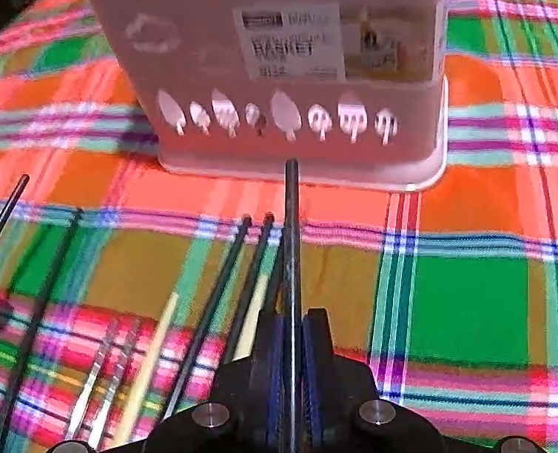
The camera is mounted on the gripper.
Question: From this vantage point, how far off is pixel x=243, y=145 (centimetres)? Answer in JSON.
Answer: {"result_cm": 20.6}

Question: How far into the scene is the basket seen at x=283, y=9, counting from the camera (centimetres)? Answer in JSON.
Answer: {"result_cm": 14.2}

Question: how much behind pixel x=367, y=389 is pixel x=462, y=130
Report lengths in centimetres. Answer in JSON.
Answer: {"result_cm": 11.9}

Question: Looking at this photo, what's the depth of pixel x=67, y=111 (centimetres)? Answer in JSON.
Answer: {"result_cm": 28.1}

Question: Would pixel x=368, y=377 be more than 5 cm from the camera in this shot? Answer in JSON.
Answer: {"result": true}

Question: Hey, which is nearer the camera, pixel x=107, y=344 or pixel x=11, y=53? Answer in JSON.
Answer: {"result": "pixel x=107, y=344"}

